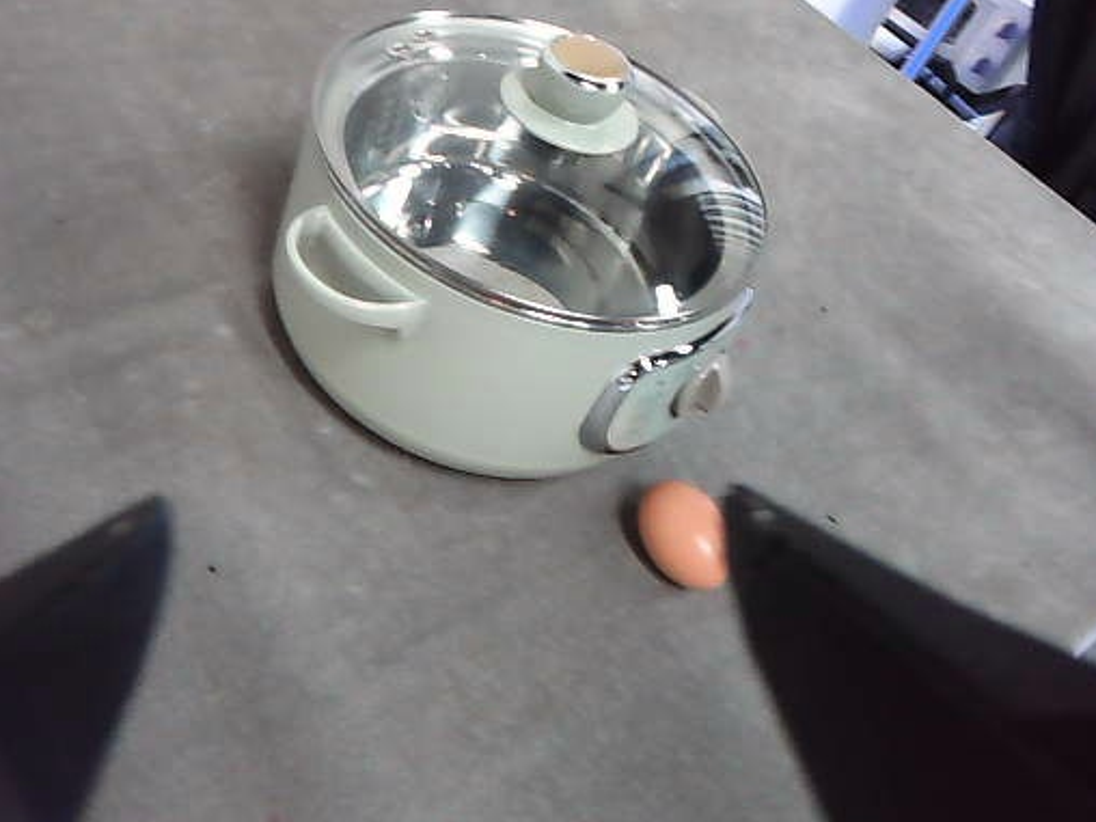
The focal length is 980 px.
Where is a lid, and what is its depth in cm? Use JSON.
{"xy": [607, 216], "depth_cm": 59.2}
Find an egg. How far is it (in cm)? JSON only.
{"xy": [678, 516], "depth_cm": 49.3}
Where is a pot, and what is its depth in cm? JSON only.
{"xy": [521, 238], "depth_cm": 59.7}
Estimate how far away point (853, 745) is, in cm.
10.1
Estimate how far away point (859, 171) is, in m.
0.828
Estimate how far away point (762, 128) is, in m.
0.838
